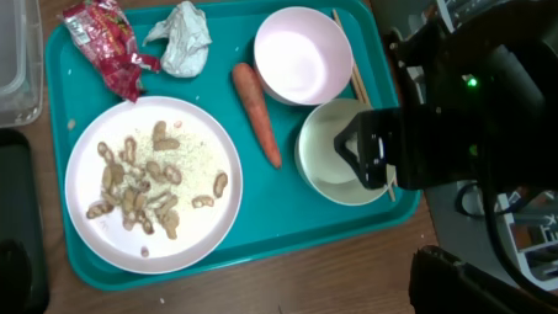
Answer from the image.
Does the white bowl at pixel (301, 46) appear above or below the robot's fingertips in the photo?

The white bowl at pixel (301, 46) appears above the robot's fingertips in the photo.

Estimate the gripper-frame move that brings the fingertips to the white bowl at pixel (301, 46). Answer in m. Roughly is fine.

Shift 0.10 m right, 0.06 m down and 0.41 m forward.

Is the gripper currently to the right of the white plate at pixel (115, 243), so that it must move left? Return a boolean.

True

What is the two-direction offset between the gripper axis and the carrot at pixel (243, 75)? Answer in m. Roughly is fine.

To line the gripper up with the carrot at pixel (243, 75) in its own frame, it should move 0.02 m right and 0.09 m down.

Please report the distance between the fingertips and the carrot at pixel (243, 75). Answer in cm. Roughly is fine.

Around 38 cm, I'd say.

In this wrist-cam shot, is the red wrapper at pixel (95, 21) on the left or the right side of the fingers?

Hmm, left.

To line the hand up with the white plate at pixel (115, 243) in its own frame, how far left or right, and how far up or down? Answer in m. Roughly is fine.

Go 0.11 m left and 0.23 m down.

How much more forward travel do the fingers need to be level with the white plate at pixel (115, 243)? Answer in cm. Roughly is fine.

Roughly 25 cm.

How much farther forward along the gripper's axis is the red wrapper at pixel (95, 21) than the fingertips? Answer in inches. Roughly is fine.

15 in more.

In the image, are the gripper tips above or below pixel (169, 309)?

In the image, the gripper tips are above pixel (169, 309).

